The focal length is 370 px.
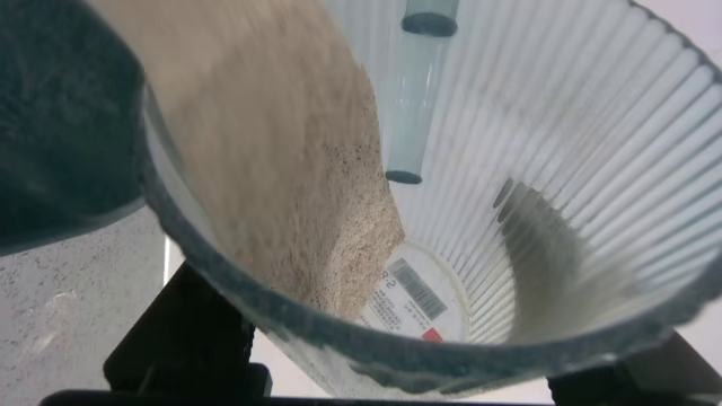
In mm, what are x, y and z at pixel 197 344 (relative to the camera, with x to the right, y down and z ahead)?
(-31, 26, 70)

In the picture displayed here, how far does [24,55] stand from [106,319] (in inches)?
12.08

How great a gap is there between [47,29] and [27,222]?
73 millimetres

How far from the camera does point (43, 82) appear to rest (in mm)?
115

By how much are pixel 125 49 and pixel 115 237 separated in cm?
20.5

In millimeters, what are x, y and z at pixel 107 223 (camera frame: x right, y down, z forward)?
(-74, 5, 107)

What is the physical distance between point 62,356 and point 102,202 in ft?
0.937

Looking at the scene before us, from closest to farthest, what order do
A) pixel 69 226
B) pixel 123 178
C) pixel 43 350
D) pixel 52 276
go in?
pixel 69 226 < pixel 123 178 < pixel 52 276 < pixel 43 350

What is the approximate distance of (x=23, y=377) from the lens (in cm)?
26.2

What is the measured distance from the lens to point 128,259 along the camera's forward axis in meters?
0.323

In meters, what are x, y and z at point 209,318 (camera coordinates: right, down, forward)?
(-0.031, 0.023, 0.076)

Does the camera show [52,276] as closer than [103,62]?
No

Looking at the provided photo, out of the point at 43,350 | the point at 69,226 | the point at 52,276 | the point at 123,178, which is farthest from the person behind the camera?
the point at 43,350

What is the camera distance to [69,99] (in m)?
0.119

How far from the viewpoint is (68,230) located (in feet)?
0.313

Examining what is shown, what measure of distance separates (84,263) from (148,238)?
0.266ft

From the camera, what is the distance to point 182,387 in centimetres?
6.1

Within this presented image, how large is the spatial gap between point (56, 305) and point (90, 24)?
8.70 inches

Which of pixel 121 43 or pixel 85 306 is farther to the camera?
pixel 85 306

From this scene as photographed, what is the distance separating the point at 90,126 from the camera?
120 millimetres

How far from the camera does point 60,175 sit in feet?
0.345

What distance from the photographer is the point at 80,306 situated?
0.287 meters
